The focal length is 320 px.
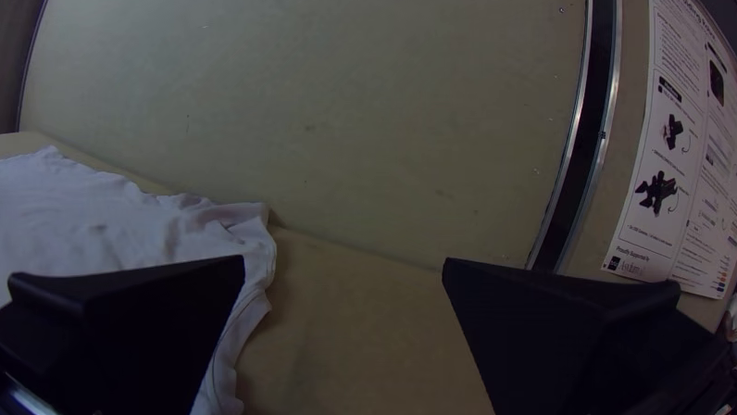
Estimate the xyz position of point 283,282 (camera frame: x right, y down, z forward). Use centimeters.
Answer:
(-10.3, 9.4, 37.8)

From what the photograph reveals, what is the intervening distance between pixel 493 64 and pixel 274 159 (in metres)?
0.443

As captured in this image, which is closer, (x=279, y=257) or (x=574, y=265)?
(x=279, y=257)

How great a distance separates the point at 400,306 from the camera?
0.412 m

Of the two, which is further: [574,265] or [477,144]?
[574,265]

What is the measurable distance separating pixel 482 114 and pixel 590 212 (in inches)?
12.82

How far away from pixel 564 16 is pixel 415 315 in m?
0.649

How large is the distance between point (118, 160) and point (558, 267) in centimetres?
99.9

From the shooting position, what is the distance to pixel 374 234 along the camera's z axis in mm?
579

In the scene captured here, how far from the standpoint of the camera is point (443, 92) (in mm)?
527

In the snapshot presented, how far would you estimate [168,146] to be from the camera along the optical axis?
1.787ft

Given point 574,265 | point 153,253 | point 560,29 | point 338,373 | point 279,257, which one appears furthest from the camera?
point 574,265

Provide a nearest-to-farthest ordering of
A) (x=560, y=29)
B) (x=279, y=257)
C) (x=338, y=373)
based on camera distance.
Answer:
(x=338, y=373) → (x=279, y=257) → (x=560, y=29)

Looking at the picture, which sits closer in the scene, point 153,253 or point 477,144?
point 153,253

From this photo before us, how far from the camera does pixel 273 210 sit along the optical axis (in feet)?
1.871

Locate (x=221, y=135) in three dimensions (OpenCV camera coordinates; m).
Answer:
(-0.275, -0.133, 0.542)

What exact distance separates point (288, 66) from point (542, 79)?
1.594 feet

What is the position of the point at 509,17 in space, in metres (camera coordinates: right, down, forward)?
(0.283, -0.360, 0.492)

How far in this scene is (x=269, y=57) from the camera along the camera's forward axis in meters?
0.512

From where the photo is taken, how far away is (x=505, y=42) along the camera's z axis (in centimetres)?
50.4

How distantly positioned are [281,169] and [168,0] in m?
0.464

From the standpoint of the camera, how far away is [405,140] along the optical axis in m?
0.545

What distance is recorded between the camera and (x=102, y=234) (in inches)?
11.17
